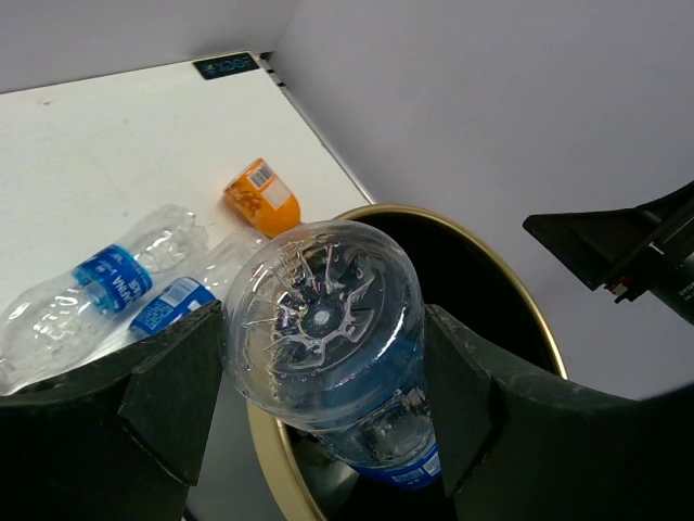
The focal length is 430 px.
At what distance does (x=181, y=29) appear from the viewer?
54.9cm

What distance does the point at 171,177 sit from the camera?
519 millimetres

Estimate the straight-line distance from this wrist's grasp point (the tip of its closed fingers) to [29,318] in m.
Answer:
0.35

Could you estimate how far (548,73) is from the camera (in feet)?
1.63

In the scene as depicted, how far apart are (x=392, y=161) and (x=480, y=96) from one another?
17.4cm

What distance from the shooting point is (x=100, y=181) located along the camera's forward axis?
471 millimetres

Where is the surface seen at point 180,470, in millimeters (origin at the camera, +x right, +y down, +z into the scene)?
(-40, 52, 106)

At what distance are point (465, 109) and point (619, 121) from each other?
0.598 ft

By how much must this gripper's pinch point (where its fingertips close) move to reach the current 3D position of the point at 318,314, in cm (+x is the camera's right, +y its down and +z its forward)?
(-0.2, 0.0, -0.7)

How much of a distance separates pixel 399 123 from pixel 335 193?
0.14 meters

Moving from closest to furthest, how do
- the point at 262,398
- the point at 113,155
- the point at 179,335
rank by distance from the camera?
the point at 179,335, the point at 262,398, the point at 113,155

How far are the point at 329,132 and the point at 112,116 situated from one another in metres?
0.35

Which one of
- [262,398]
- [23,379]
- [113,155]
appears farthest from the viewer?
[113,155]

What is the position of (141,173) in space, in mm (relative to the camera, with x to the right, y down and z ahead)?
(-233, -108, 500)

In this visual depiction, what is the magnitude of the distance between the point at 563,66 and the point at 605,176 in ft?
0.46

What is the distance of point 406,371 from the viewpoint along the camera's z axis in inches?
5.48

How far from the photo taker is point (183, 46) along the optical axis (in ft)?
1.89

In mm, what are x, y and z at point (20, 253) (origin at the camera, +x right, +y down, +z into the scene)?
(-305, -11, 403)

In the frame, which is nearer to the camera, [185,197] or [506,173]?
[185,197]

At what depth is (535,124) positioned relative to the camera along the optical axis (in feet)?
1.74

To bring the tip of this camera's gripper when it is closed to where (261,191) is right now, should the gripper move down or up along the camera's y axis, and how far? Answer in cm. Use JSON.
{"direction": "up", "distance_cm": 10.2}

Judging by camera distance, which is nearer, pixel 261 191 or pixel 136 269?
pixel 136 269

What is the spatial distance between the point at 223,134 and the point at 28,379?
1.227ft

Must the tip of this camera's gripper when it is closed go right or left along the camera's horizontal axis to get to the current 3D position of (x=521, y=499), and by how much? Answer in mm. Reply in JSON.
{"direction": "right", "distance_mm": 36}

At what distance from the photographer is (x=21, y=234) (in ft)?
1.34

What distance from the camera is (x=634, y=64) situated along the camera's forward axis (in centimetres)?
44.5

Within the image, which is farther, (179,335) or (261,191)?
(261,191)
